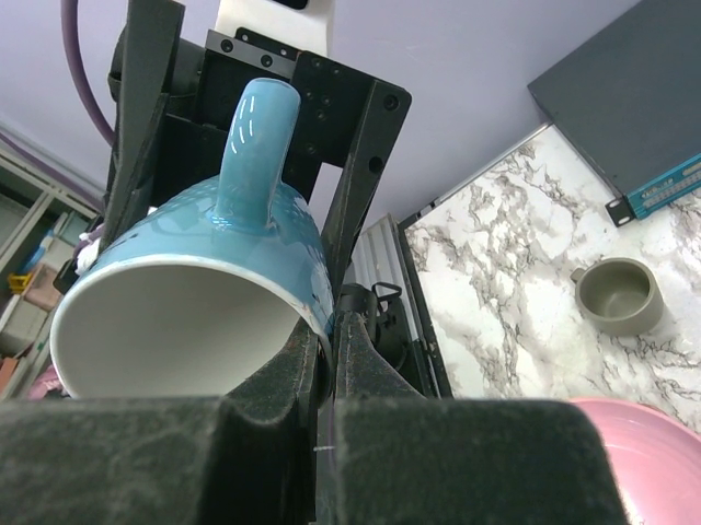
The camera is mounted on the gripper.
From the viewpoint of this photo, the surface at (241, 155) is 11.0 centimeters away.
The 3D distance between the surface at (362, 305) and the surface at (213, 62) comes to 35.2 centimeters.
The photo places the surface at (494, 296) at a depth of 54.1 centimeters.
The surface at (213, 62) is at a depth of 20.4 centimeters.
From the camera's viewpoint, the farther of the surface at (362, 305) and the surface at (199, 148) is the surface at (362, 305).
